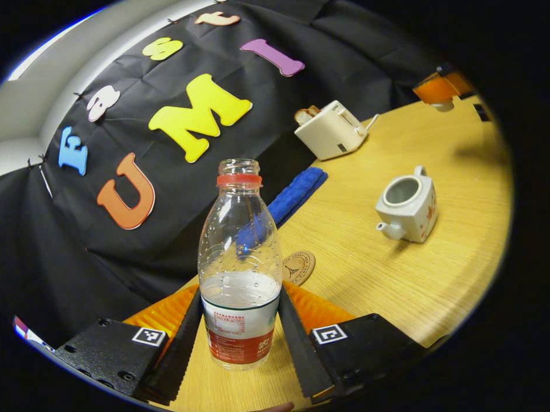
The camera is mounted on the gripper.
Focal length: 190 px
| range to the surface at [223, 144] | 24.3 in. |
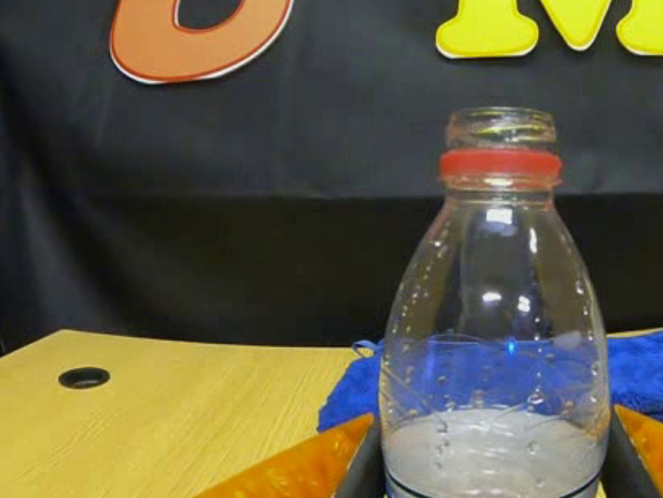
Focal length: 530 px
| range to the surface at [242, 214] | 21.9 in. |
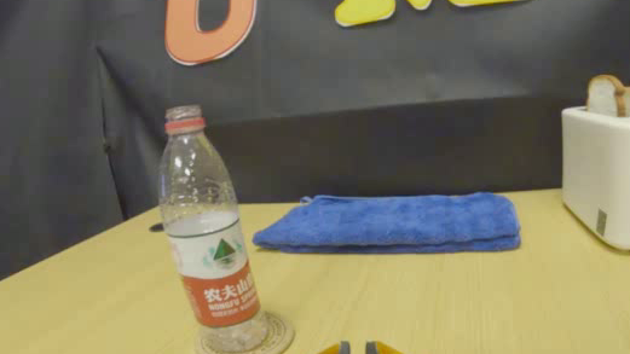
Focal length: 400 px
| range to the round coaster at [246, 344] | 12.3 in. |
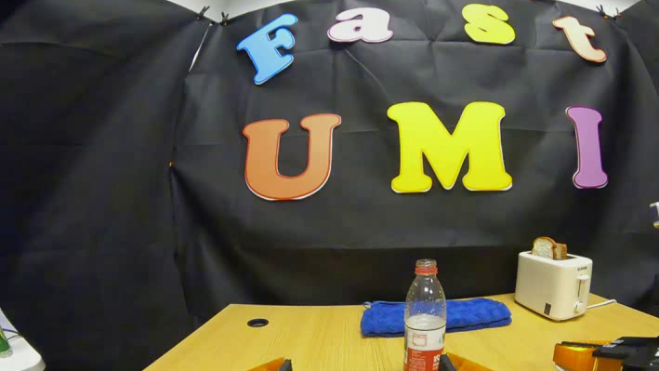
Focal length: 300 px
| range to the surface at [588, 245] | 24.6 in. |
